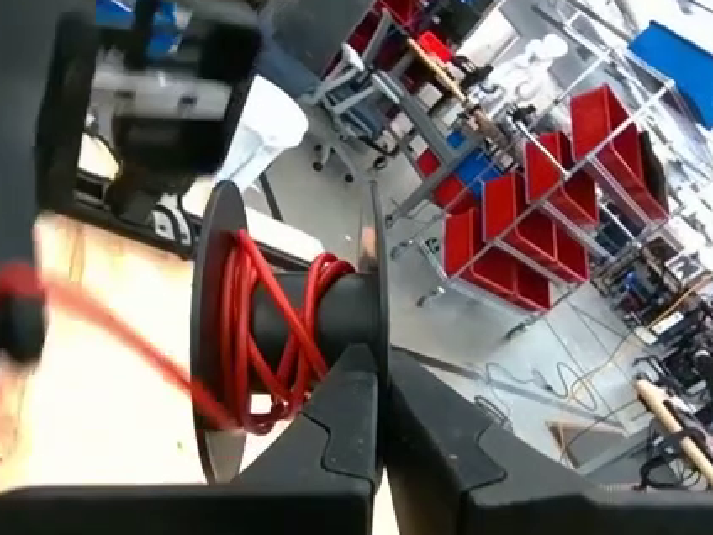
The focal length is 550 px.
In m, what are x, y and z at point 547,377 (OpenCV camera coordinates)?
(1.378, 0.800, 4.005)

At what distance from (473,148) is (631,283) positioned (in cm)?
230.2

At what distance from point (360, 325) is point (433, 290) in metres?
3.37

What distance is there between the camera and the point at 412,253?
3830mm

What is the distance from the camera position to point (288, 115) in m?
1.94

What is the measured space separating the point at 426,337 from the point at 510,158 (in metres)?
1.25

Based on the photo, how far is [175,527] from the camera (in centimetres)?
3.4

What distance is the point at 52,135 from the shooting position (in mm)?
128

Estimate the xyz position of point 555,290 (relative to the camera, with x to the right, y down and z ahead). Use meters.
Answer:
(1.430, 0.165, 3.998)

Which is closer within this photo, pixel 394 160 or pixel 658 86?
pixel 658 86

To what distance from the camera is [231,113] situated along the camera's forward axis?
0.17 meters

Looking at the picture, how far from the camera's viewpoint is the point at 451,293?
3857 mm

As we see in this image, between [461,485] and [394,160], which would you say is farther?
[394,160]

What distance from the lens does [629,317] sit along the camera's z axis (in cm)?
481.6

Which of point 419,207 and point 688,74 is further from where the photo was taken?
point 419,207

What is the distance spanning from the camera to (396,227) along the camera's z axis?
3870mm

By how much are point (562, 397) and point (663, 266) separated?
5.236 feet

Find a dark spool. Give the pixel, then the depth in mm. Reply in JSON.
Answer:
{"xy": [212, 291], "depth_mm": 112}
